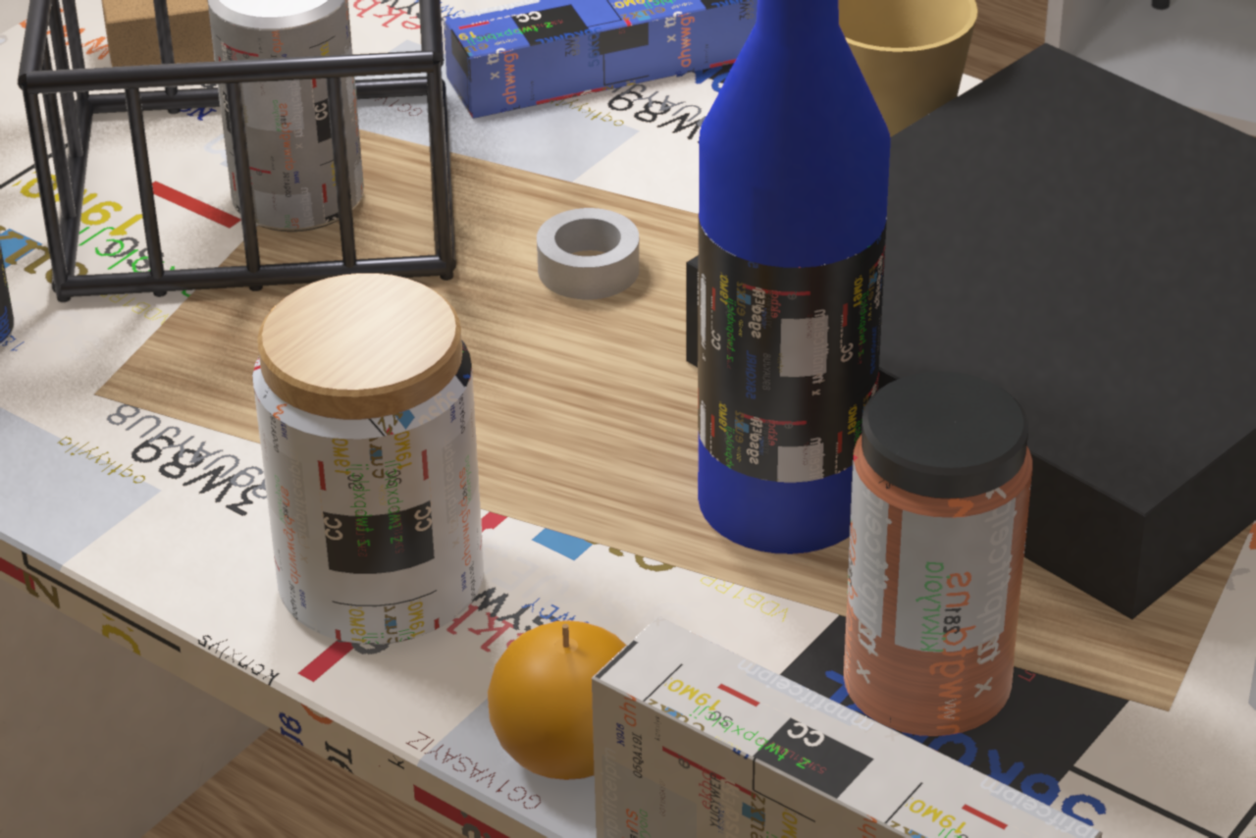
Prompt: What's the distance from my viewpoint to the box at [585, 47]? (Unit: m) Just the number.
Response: 1.51

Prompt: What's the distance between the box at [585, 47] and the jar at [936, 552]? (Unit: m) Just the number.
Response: 0.51

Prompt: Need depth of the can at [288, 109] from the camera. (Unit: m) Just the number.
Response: 1.39

